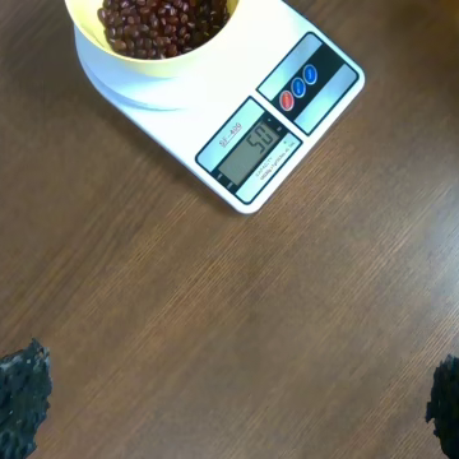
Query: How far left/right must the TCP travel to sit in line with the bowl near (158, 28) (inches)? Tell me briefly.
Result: That's 2.5in left.
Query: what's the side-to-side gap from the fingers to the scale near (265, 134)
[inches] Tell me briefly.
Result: Best guess: 0.6in right.
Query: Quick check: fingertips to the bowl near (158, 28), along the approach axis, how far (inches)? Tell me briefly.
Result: 10.3in or so.
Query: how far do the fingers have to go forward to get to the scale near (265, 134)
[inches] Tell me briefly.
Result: Estimated 9.9in.
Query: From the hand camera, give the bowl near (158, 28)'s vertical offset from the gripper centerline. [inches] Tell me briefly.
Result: That's 2.8in up, gripper frame.
